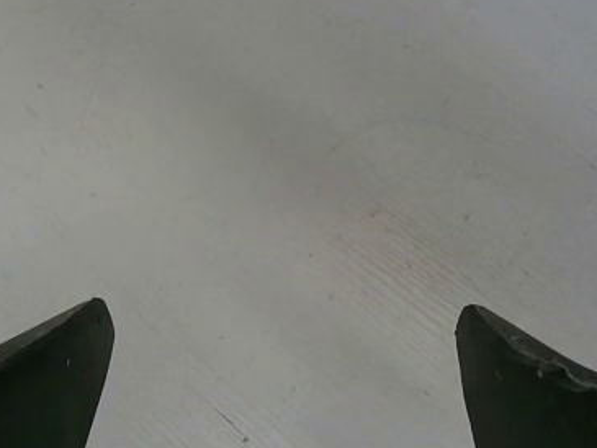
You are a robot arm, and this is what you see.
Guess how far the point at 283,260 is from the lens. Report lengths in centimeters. Roughly 33 cm.
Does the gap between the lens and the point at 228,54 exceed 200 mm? Yes.
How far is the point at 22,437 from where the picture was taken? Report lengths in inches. Roughly 4 in.
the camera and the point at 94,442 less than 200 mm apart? No.
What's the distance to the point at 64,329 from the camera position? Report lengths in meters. Roughly 0.12 m.
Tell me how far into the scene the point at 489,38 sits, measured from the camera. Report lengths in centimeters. Roughly 34 cm.
